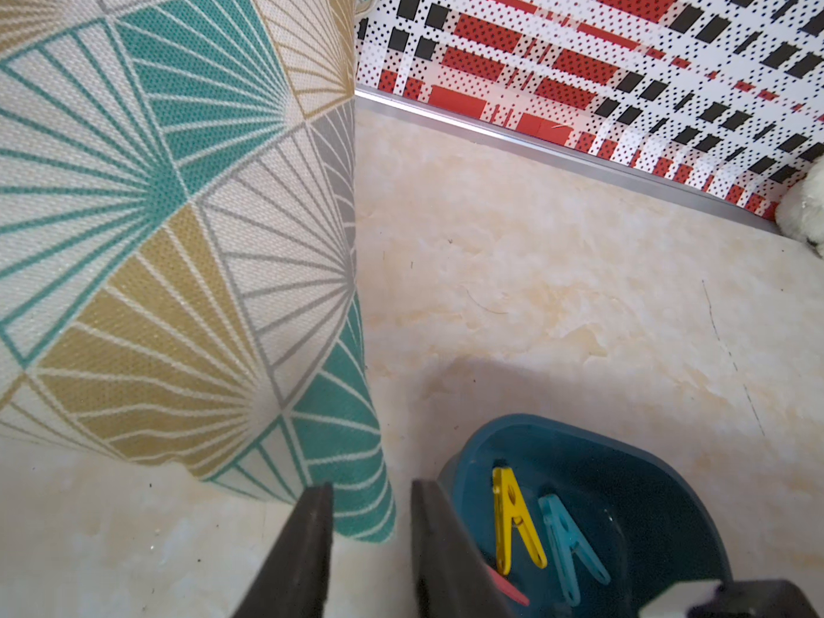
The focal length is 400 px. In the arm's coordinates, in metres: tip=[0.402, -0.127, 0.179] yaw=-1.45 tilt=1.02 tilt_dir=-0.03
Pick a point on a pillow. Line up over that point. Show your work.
Pillow: pixel (74, 205)
Spot straight below the gripper: (298, 519)
Gap right in the picture ≈ -0.093 m
Gap up in the picture ≈ 0.078 m
Picture right, in the arm's axes = (cos(yaw), sin(yaw)) = (cos(-1.45), sin(-1.45)) = (0.121, -0.993)
Picture up, in the arm's axes = (-sin(yaw), cos(yaw)) = (0.993, 0.121)
Move = gap right · picture right + gap up · picture up = -0.093 · (0.121, -0.993) + 0.078 · (0.993, 0.121) = (0.066, 0.102) m
New position = tip + move = (0.402, -0.127) + (0.066, 0.102) = (0.468, -0.025) m
Distance to move = √(0.066² + 0.102²) = 0.121 m
Already lined up (within 0.02 m)? 0.121 ≥ 0.02, so no
